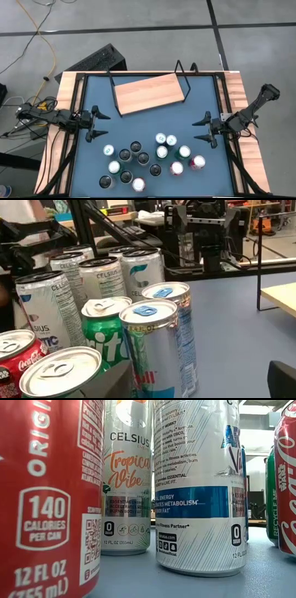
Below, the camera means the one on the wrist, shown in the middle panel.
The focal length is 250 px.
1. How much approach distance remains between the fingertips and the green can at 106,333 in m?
0.138 m.
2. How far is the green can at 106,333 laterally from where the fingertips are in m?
0.087 m to the left.
